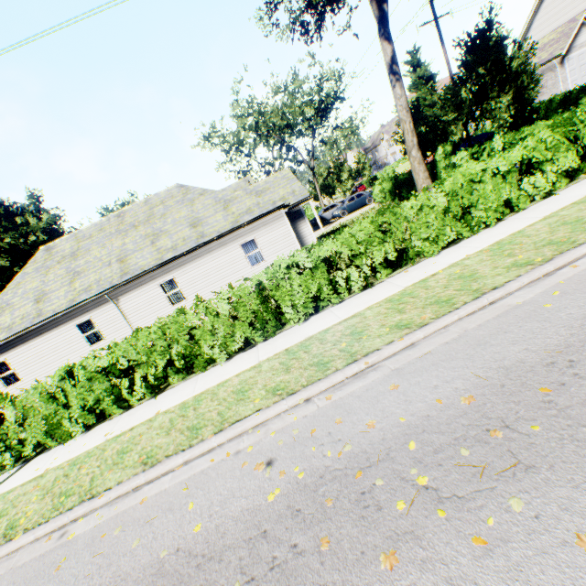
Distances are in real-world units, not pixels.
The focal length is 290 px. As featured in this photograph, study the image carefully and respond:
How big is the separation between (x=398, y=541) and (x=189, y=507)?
2.82 metres

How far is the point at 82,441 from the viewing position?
7.37 m

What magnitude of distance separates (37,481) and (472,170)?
45.3ft

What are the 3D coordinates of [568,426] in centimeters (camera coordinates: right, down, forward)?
(265, 128, 282)

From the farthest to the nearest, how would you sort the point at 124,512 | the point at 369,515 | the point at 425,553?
the point at 124,512 → the point at 369,515 → the point at 425,553

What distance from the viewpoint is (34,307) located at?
642 inches

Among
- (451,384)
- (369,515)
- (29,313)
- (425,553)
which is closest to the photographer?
(425,553)

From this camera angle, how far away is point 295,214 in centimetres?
1720

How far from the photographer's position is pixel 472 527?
7.99 ft

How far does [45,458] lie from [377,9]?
1987cm

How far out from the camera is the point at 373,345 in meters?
5.46

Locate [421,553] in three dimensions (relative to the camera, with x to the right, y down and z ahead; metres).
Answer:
(1.07, 2.16, 2.43)

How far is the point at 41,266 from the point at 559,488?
24.2 m

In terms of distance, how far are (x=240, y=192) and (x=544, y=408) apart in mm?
17964

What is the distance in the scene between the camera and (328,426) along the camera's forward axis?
4.25 metres

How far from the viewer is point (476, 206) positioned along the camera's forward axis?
8.13 meters

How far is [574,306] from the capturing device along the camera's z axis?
4.25 metres

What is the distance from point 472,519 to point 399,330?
330cm

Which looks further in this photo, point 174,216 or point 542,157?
point 174,216

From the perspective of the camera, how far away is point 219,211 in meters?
17.2

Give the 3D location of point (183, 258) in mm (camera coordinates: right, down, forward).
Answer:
(-6063, -1902, 16234)

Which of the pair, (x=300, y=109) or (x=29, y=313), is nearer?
(x=29, y=313)

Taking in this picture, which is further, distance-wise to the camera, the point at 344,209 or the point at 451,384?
the point at 344,209
